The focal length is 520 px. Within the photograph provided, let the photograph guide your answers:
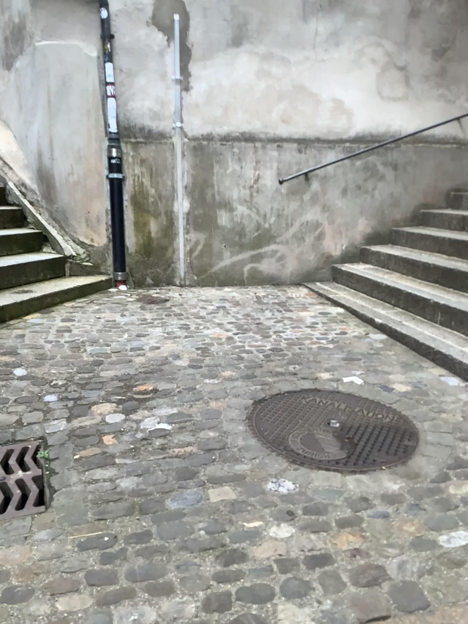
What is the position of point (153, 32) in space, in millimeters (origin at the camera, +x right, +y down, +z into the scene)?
(-680, -2339, 4410)

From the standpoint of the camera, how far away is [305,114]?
4.76 meters

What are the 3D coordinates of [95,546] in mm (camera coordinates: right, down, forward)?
(-394, 688, 1473)

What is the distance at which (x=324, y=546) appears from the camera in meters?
1.48

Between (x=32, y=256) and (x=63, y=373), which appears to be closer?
(x=63, y=373)

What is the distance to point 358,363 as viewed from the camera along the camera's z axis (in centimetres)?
292

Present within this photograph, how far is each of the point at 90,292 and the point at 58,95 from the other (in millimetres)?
1733

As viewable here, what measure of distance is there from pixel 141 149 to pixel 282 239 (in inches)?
59.5

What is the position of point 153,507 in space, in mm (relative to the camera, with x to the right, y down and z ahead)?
(-255, 647, 1652)

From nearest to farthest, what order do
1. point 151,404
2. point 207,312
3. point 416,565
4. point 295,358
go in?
point 416,565, point 151,404, point 295,358, point 207,312

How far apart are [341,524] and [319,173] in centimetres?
379

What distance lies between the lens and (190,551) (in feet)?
4.78

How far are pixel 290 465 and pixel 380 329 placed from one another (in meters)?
1.78

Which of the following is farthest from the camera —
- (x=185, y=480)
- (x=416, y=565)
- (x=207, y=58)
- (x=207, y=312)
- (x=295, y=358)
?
(x=207, y=58)

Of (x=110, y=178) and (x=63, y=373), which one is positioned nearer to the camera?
(x=63, y=373)

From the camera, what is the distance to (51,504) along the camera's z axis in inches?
66.1

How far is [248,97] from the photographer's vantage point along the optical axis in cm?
465

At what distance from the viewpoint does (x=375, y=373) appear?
9.13 ft

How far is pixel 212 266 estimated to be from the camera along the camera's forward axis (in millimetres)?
4746

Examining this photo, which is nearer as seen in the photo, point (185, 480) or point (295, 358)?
point (185, 480)

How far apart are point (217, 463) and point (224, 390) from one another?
2.12 ft

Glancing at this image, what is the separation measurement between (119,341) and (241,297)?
1.40 meters

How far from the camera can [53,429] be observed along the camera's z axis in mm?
2162
